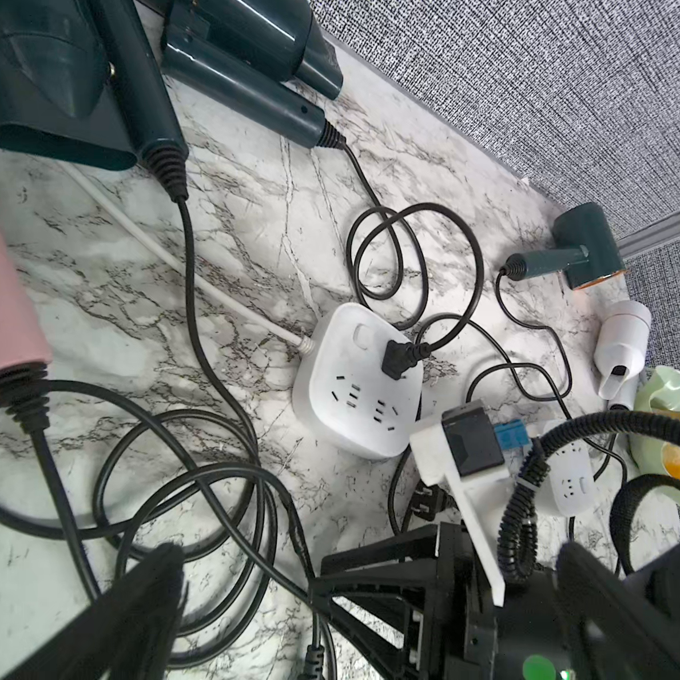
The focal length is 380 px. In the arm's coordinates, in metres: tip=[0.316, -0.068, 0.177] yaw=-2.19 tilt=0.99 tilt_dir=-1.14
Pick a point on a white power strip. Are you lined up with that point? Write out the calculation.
White power strip: pixel (360, 379)
Spot straight below the gripper: (186, 521)
Error right in the image ~ 0.099 m
Error up in the image ~ 0.087 m
Image right, in the arm's axes = (cos(yaw), sin(yaw)) = (cos(-2.19), sin(-2.19)) = (-0.580, -0.814)
Image up, in the arm's axes = (-sin(yaw), cos(yaw)) = (0.814, -0.580)
Move = error right * image right + error up * image up = 0.099 * (-0.580, -0.814) + 0.087 * (0.814, -0.580) = (0.013, -0.131) m
Target = tip + move = (0.316, -0.068) + (0.013, -0.131) = (0.329, -0.199) m
Distance to move = sqrt(0.013**2 + (-0.131)**2) = 0.132 m
Lined up (within 0.02 m)? 0.132 >= 0.02, so no
